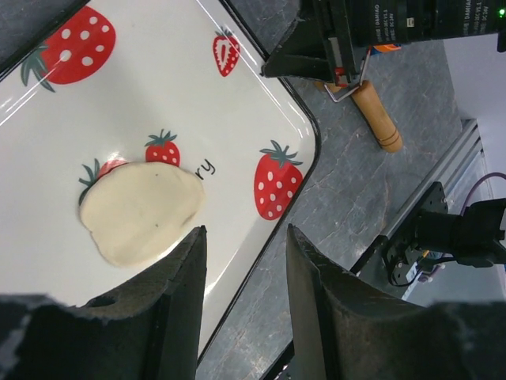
the white strawberry-print tray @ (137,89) offset from gripper (L/R): left 9.2 cm
sensor-to-dough distance: 29.0 cm
lateral correction for the dough: left
gripper approach distance the white strawberry-print tray: 16.7 cm
